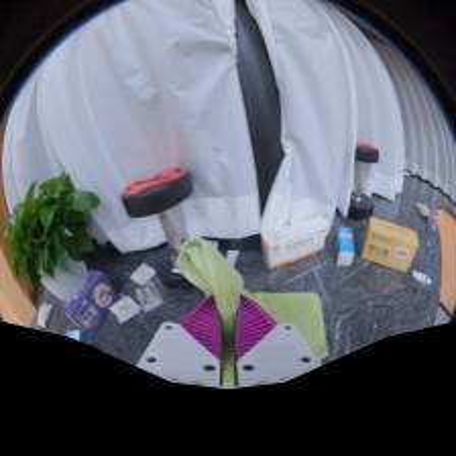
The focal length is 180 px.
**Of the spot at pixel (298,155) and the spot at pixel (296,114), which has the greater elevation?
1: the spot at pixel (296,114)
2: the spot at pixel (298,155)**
1

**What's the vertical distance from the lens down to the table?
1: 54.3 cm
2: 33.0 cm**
2

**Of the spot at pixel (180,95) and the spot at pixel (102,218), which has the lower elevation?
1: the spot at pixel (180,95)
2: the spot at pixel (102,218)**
2

